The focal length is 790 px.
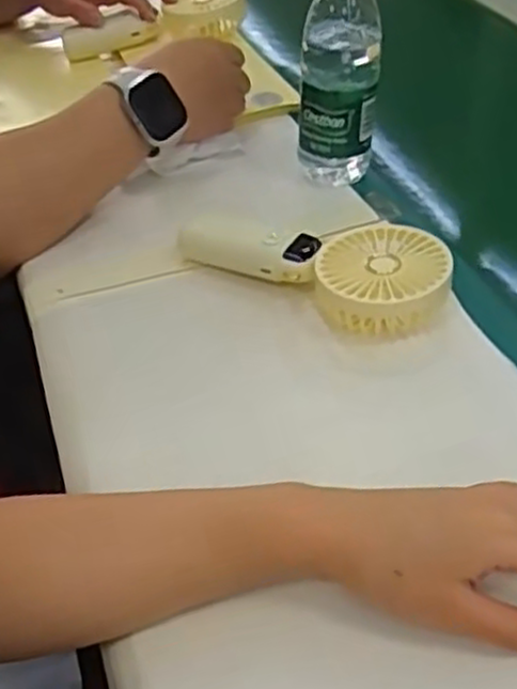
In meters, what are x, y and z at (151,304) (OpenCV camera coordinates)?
(-0.075, -0.027, 0.560)

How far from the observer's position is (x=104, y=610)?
1.162 ft

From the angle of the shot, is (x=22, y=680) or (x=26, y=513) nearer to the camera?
(x=26, y=513)

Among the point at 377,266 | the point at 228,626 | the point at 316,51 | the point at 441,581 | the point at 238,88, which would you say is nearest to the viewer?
the point at 441,581

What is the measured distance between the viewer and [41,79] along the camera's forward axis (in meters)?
0.87

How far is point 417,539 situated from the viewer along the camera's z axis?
0.34m

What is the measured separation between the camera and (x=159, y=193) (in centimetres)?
66.5

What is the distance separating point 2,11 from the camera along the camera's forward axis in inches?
35.96

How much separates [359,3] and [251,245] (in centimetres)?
20.6

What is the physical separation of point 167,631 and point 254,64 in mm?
534

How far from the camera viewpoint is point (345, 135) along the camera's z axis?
62.8 centimetres

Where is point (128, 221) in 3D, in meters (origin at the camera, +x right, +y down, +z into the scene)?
(-0.103, -0.096, 0.639)

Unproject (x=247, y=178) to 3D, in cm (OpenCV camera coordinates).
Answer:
(-0.9, -13.8, 68.0)

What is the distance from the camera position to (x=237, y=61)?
70.8cm

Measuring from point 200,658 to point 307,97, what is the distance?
43.2cm

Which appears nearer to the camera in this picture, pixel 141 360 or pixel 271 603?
pixel 271 603

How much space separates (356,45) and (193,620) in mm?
443

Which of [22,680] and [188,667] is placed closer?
[188,667]

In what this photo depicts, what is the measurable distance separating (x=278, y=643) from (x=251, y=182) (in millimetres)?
418

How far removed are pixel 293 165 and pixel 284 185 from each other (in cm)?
2.1

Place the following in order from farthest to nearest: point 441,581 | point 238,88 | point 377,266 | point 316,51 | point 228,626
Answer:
point 238,88, point 316,51, point 377,266, point 228,626, point 441,581

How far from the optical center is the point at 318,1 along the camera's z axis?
0.60 meters

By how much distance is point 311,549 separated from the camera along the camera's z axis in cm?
35.2
